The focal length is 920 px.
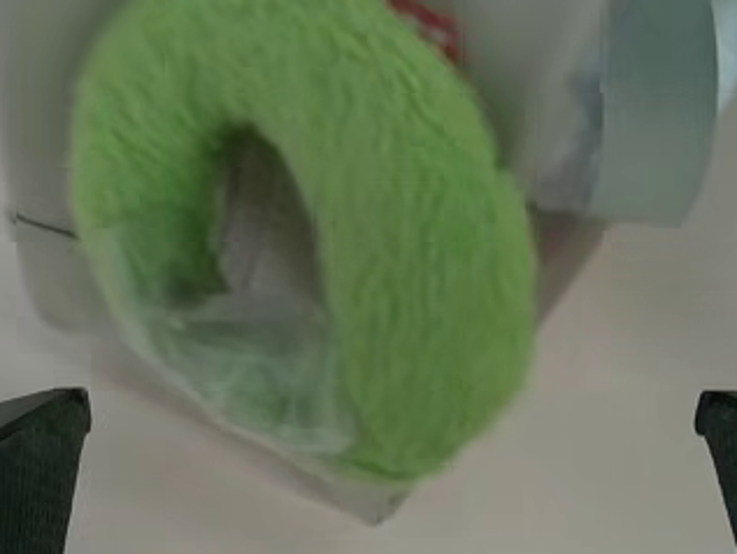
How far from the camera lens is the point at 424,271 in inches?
3.86

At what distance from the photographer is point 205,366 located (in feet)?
0.378

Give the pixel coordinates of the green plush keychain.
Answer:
(303,203)

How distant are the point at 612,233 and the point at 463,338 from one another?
0.556 ft

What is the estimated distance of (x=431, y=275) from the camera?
98 mm

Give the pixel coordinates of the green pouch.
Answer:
(547, 5)

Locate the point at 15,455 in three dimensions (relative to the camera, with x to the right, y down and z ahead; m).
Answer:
(-0.031, 0.016, 0.078)

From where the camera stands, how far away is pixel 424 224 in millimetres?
97

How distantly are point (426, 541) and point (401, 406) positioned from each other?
115mm

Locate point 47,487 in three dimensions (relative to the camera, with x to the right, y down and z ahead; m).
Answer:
(-0.031, 0.021, 0.086)

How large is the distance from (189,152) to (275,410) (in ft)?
0.108

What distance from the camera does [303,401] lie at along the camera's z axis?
0.359ft

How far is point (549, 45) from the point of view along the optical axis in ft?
0.385

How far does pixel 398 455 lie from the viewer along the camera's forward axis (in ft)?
0.347

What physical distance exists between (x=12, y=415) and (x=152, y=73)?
0.144 feet

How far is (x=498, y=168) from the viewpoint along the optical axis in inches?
3.88
